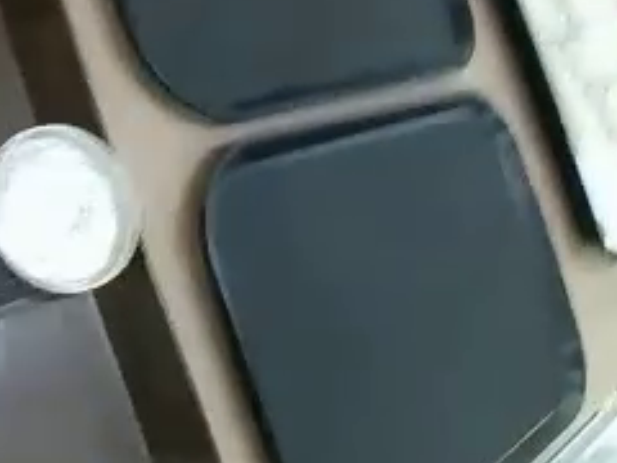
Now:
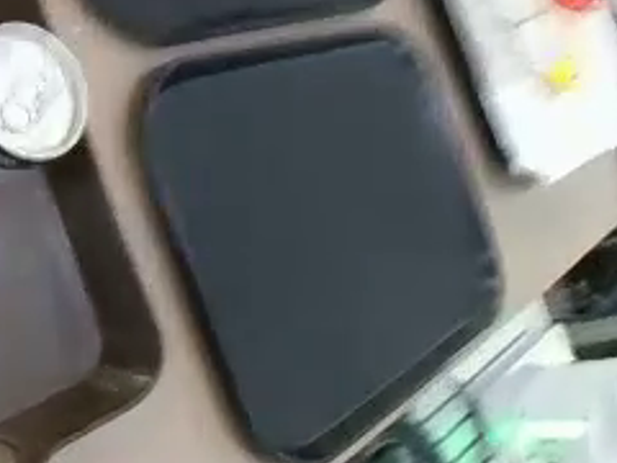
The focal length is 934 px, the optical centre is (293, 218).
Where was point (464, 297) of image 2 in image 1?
[545, 393]
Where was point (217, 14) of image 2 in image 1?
[287, 85]
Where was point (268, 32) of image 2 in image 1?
[343, 104]
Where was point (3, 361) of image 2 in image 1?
out of view
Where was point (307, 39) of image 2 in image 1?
[385, 112]
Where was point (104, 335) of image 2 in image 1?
out of view
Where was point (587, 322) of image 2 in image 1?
out of view
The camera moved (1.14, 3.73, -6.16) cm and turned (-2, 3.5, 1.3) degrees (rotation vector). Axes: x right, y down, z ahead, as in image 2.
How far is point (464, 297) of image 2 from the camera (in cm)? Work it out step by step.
In image 1: (545, 393)
Lens distortion: too large to triangulate
Depth ≈ 73.9 cm
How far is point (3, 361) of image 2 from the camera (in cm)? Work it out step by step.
In image 1: out of view, so can't triangulate
Depth ≈ 42.8 cm
